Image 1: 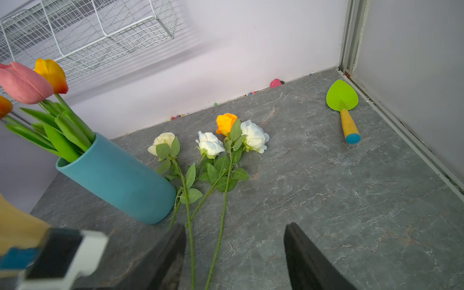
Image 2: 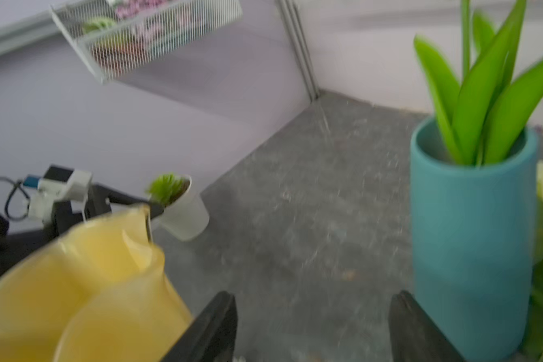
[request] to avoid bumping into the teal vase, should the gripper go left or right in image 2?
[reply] Left
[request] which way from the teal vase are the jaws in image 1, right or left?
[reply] Right
